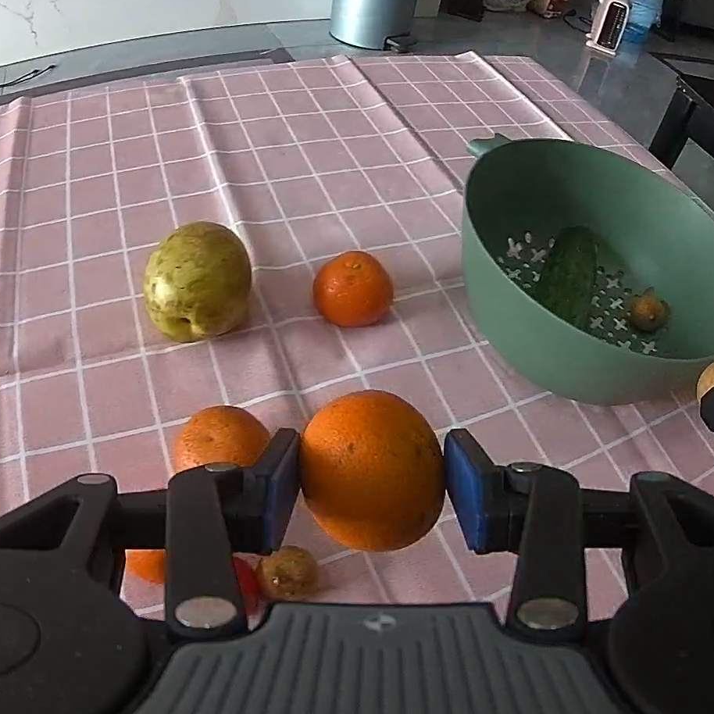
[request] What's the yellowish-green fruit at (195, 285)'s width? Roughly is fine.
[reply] approx. 6 centimetres
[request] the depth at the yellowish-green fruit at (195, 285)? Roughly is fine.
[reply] approx. 29 centimetres
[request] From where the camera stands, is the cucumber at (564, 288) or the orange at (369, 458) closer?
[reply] the orange
